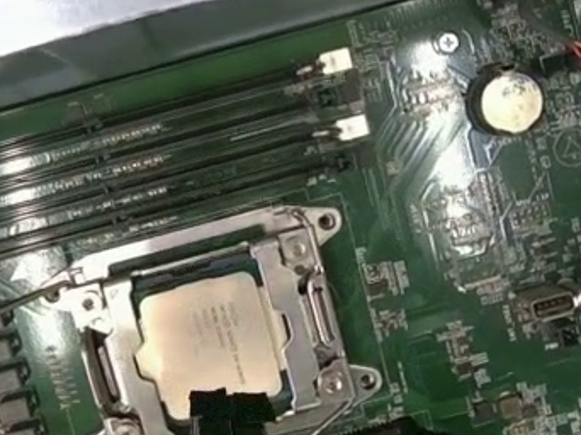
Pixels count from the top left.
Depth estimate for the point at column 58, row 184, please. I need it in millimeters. 216 millimeters
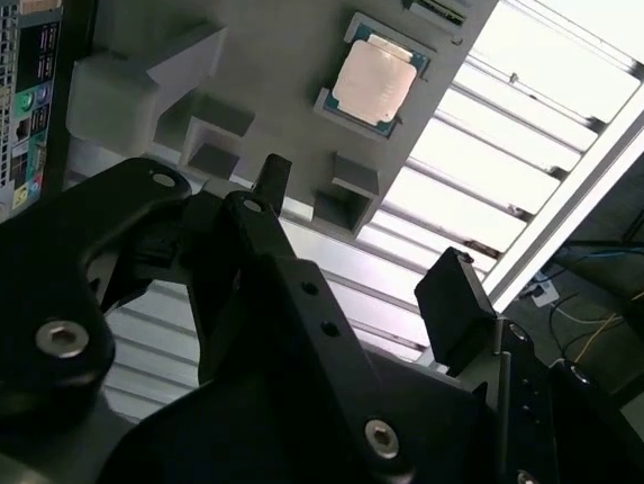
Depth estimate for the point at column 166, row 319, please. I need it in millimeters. 415 millimeters
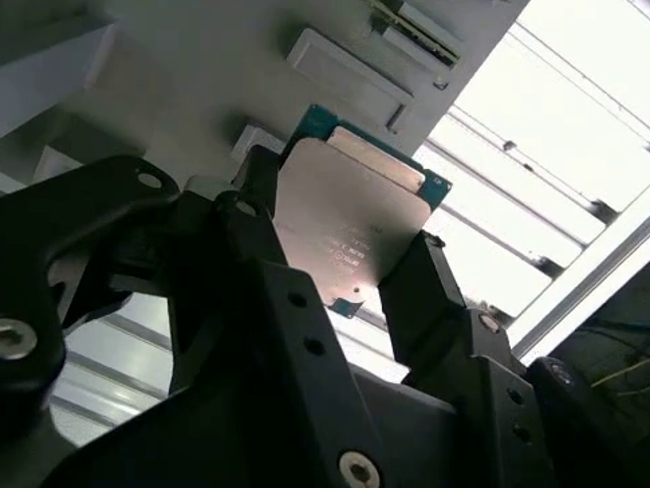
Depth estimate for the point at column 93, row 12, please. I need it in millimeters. 215 millimeters
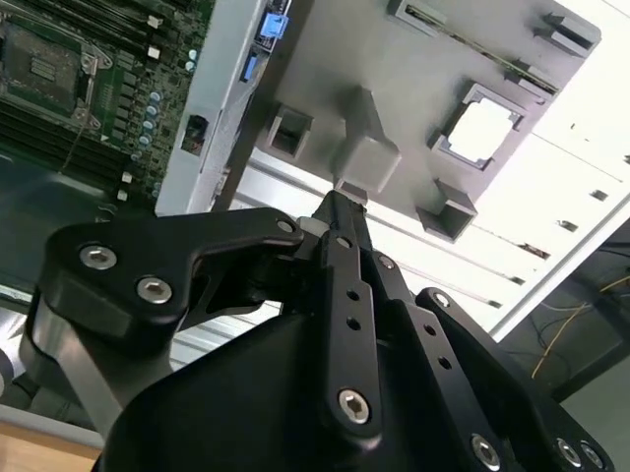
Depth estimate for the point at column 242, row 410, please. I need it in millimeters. 62 millimeters
